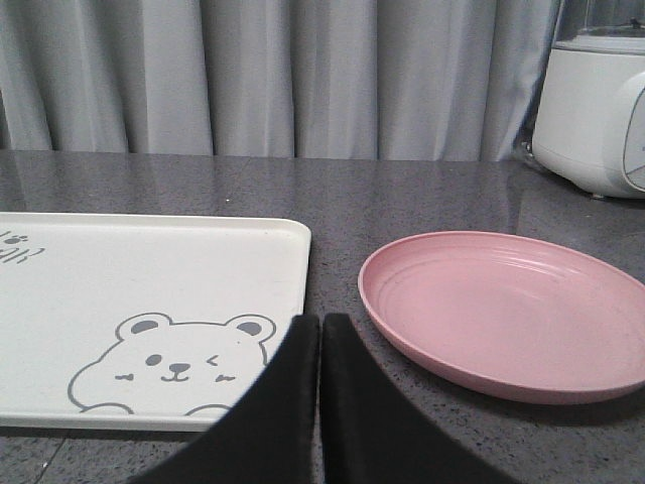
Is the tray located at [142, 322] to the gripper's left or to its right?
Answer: It's left for the tray located at [142, 322].
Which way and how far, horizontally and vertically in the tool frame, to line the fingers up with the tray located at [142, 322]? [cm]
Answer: The sideways and vertical offset from the gripper's axis to the tray located at [142, 322] is 11.9 centimeters to the left and 11.2 centimeters down.
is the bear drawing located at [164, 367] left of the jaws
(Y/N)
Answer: Y
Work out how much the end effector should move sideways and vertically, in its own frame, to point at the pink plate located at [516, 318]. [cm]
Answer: Go 13.6 centimeters to the right and 11.3 centimeters down.
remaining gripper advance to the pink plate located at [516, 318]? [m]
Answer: 0.197 meters more.
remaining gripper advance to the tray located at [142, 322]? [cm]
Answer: 19.2 centimeters along the approach axis.
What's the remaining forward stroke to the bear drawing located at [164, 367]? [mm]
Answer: Around 145 millimeters to go.
